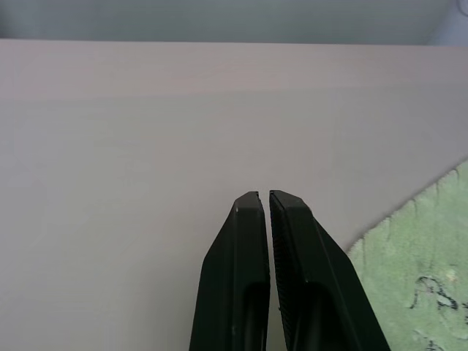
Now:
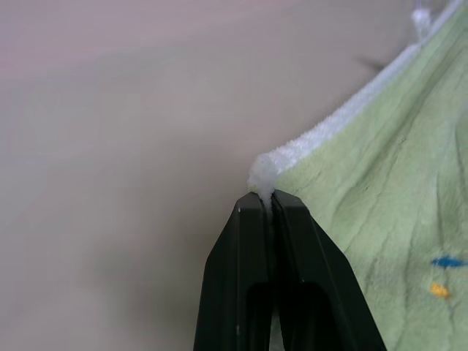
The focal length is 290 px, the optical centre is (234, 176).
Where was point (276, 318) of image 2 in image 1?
on the gripper
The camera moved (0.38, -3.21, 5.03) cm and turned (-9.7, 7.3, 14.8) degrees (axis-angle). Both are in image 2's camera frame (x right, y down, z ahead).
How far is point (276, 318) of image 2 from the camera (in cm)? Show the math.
Match in image 1: it moves with the camera, so can't triangulate
Depth by eye ≈ 7.2 cm
